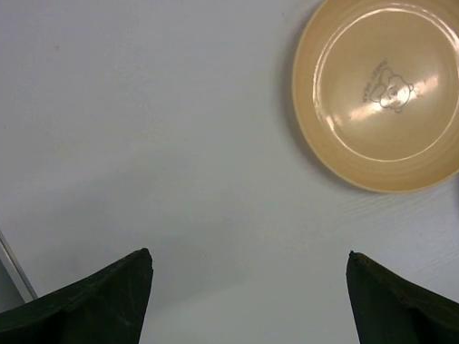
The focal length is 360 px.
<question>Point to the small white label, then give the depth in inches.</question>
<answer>no small white label in view</answer>
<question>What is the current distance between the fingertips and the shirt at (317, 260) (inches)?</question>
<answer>not in this picture</answer>
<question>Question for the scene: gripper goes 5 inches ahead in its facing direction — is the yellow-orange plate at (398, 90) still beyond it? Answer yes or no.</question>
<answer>yes</answer>
